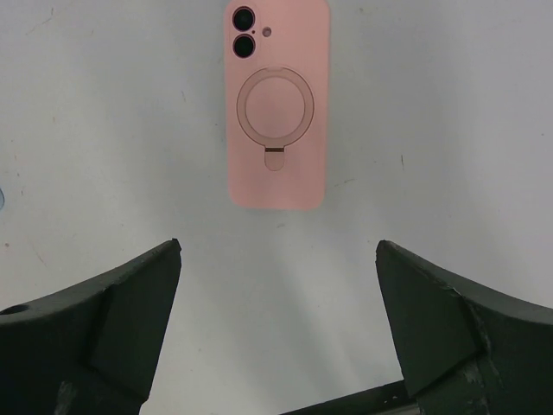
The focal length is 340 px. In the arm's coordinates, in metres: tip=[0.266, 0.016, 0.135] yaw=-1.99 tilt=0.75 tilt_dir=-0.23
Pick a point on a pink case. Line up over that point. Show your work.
Pink case: at (277, 86)
Spot straight below the gripper: (307, 207)
Offset right in the picture: about -0.022 m
Offset up in the picture: about 0.092 m
Picture right, in the arm's axes = (cos(yaw), sin(yaw)) = (cos(-1.99), sin(-1.99)) = (-0.407, -0.913)
Picture up, in the arm's axes = (-sin(yaw), cos(yaw)) = (0.913, -0.407)
Move = offset right * picture right + offset up * picture up = -0.022 * (-0.407, -0.913) + 0.092 * (0.913, -0.407) = (0.093, -0.017) m
Target = tip + move = (0.266, 0.016) + (0.093, -0.017) = (0.359, -0.001) m
Length of the move = sqrt(0.093^2 + (-0.017)^2) = 0.095 m
Lined up before moving (within 0.02 m)? 0.095 >= 0.02, so no
